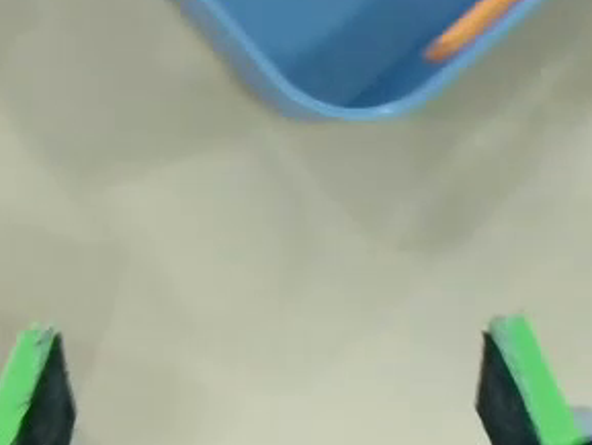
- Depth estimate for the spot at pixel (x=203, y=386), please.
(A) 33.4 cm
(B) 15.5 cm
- A
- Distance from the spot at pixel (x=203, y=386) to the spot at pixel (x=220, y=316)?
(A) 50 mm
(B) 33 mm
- B
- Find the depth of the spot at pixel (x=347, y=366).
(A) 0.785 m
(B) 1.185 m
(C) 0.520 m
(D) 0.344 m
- D
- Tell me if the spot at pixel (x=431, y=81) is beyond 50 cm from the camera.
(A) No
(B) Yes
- A
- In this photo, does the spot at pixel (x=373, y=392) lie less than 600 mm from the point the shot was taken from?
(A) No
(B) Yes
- B
